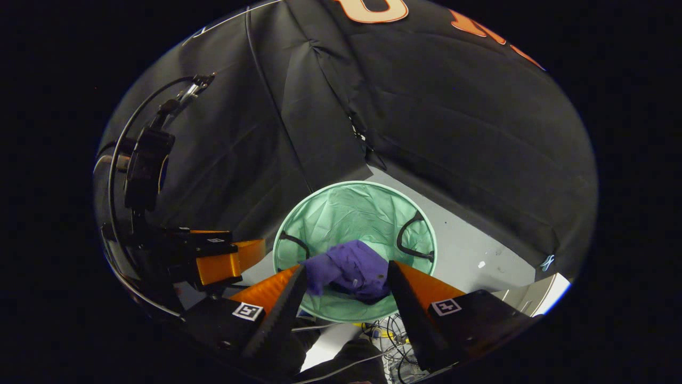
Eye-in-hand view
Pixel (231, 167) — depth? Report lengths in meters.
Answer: 0.737 meters.
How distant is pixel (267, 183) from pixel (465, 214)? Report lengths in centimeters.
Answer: 128.7 centimeters.
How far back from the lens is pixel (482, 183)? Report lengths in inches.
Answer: 25.8 inches.
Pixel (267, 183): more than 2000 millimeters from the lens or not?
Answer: No.
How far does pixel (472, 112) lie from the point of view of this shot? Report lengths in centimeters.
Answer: 42.6 centimeters.
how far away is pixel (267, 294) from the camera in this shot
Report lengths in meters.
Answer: 0.094 meters.
